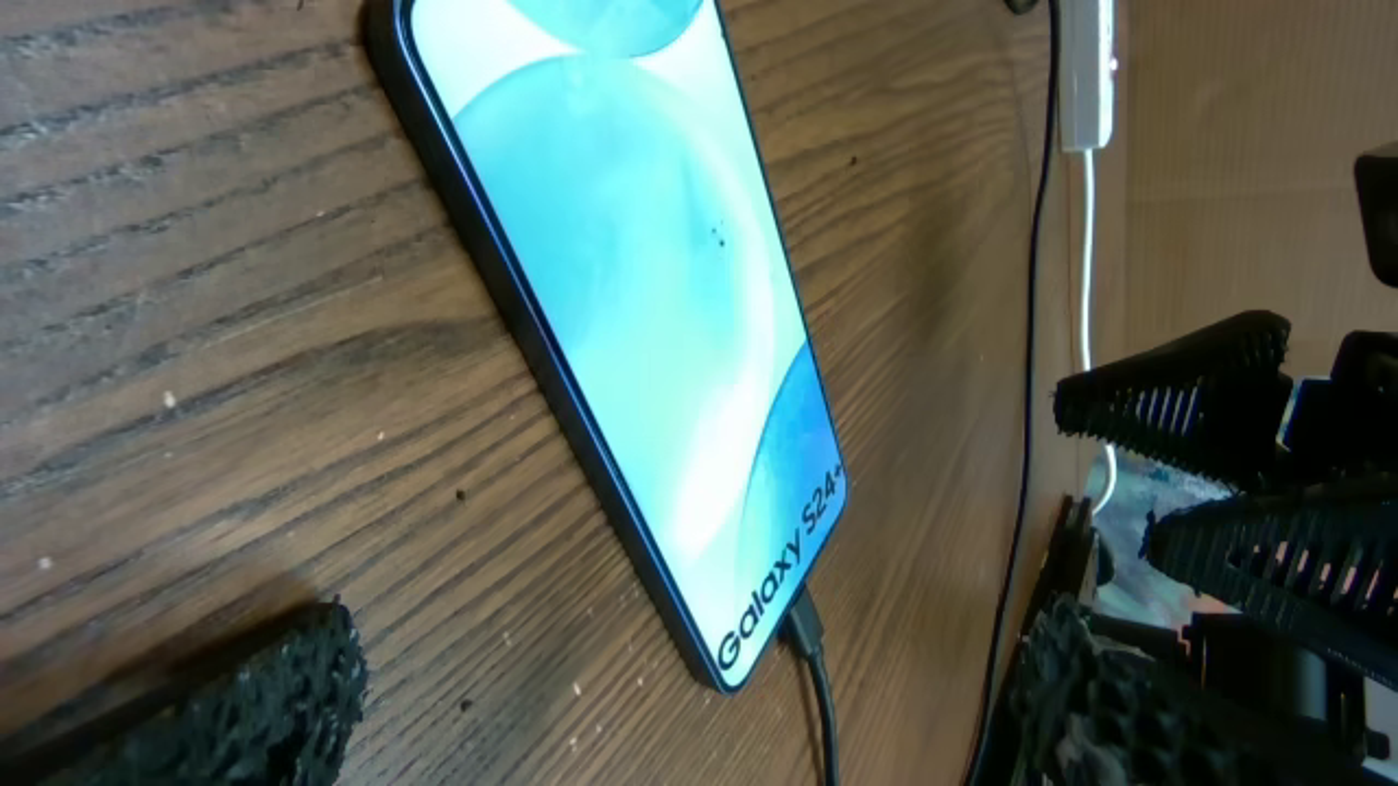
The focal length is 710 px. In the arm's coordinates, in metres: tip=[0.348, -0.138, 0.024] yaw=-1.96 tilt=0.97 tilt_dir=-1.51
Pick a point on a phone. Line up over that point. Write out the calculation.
Phone: at (564, 99)
Spot straight below the gripper: (503, 580)
Gap right in the picture ≈ 0.007 m
Gap up in the picture ≈ 0.078 m
Picture right, in the arm's axes = (cos(yaw), sin(yaw)) = (cos(-1.96), sin(-1.96)) = (-0.379, -0.925)
Picture up, in the arm's axes = (-sin(yaw), cos(yaw)) = (0.925, -0.379)
Move = gap right · picture right + gap up · picture up = 0.007 · (-0.379, -0.925) + 0.078 · (0.925, -0.379) = (0.069, -0.036) m
Goal = tip + move = (0.348, -0.138) + (0.069, -0.036) = (0.417, -0.174) m
Length of the move = √(0.069² + (-0.036)²) = 0.078 m
Already lined up (within 0.02 m)? 0.078 ≥ 0.02, so no
